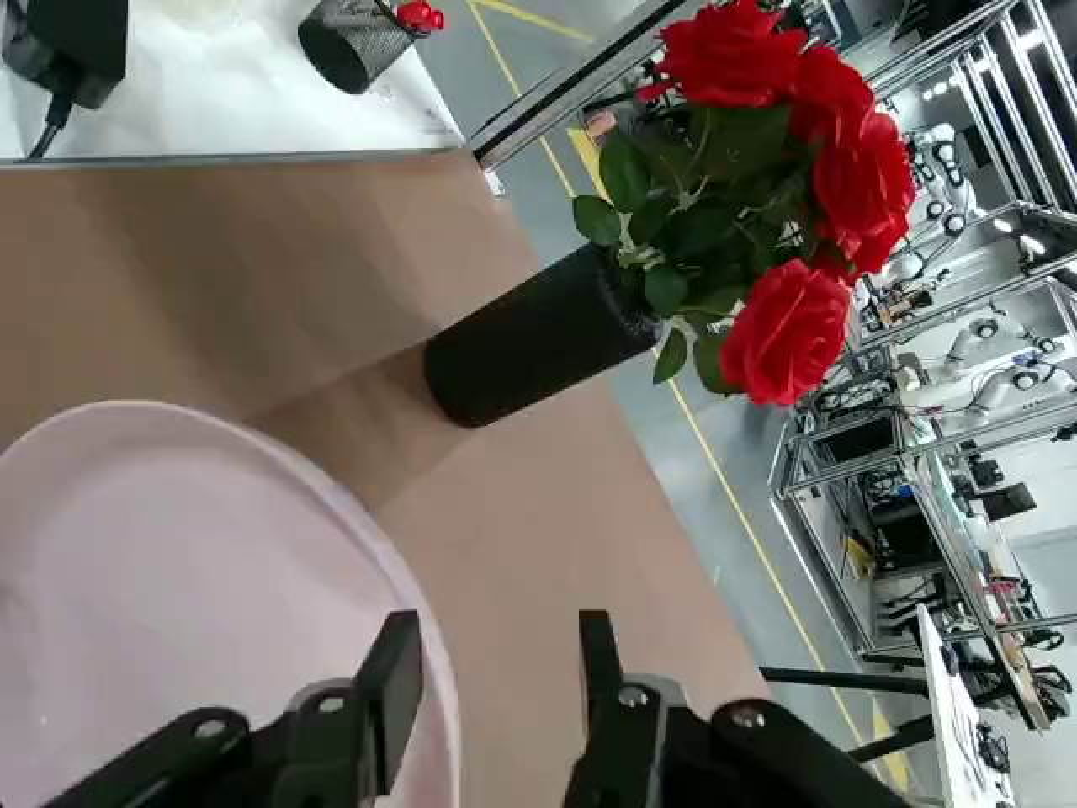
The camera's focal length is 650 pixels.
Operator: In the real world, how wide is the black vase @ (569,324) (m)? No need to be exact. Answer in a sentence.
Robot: A gripper closing on the black vase @ (569,324) needs an opening of about 0.09 m.
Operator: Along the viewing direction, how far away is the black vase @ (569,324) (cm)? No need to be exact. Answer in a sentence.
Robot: From where the picture was taken, the black vase @ (569,324) is about 49 cm away.
